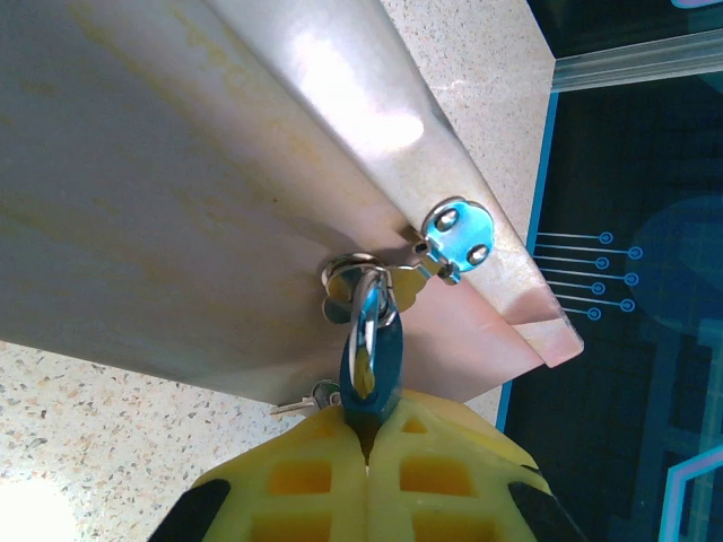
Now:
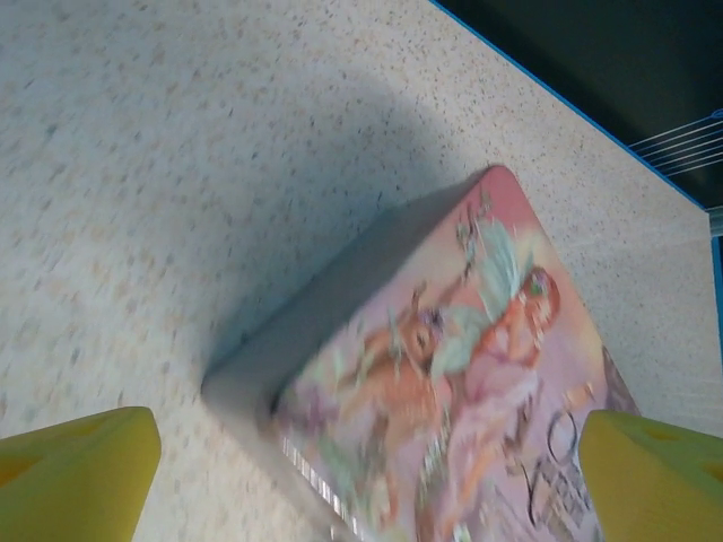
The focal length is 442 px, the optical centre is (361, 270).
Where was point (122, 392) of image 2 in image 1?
out of view
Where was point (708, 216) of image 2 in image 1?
[555, 64]
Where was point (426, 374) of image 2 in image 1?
out of view
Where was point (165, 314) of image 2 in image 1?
out of view
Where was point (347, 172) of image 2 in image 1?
out of view
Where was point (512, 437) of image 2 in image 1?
out of view
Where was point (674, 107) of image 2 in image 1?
out of view
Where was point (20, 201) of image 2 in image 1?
out of view
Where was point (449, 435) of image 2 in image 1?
out of view
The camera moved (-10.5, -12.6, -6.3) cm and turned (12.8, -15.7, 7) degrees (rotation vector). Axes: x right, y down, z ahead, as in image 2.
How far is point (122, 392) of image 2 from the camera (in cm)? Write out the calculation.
In image 1: out of view, so can't triangulate
Estimated depth ≈ 19.0 cm
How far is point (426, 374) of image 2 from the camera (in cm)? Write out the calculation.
In image 1: out of view, so can't triangulate
Estimated depth ≈ 17.6 cm
